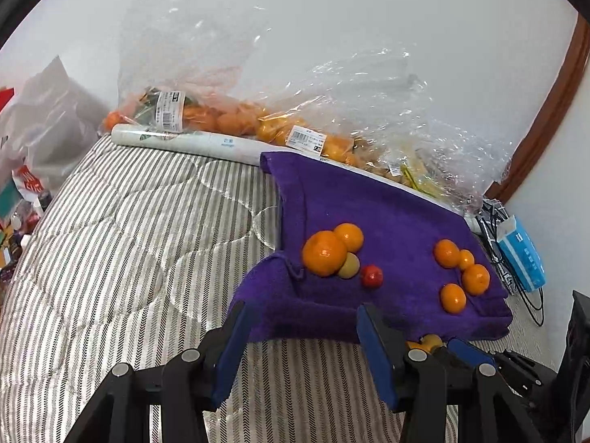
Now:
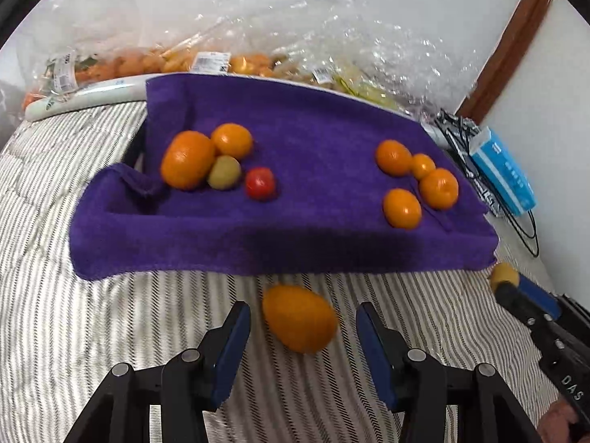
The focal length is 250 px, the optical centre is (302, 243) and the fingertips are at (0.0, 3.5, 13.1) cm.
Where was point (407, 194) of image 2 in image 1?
[457, 287]
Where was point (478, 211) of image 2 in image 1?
[500, 296]
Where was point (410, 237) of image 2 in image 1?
[457, 319]
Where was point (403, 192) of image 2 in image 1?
[455, 286]
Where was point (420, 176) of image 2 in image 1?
[463, 268]
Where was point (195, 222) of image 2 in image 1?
[343, 311]
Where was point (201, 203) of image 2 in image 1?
[329, 287]
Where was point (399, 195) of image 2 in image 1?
[452, 289]
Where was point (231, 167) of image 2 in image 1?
[354, 263]
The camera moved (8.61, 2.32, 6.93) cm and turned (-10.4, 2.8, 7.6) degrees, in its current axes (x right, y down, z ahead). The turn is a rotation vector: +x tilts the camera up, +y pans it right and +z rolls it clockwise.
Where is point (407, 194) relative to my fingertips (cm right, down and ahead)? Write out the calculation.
In image 1: (457, 287)
Lens distortion: too large to triangulate
Depth ≈ 19.3 cm
Right of the camera ≈ 8.9 cm
Down from the camera ≈ -4.1 cm
From the fingertips = (right, down, depth) - fingertips = (8.9, -4.1, 19.3) - (0.0, 3.5, 13.1) = (8.9, -7.6, 6.2) cm
Would the fingertips close on that exact spot? no
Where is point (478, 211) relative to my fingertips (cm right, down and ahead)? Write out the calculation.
In image 1: (500, 296)
Lens distortion: too large to triangulate
Depth ≈ 22.2 cm
Right of the camera ≈ 19.3 cm
Down from the camera ≈ -3.5 cm
From the fingertips = (right, down, depth) - fingertips = (19.3, -3.5, 22.2) - (0.0, 3.5, 13.1) = (19.3, -7.0, 9.1) cm
Would the fingertips close on that exact spot? no
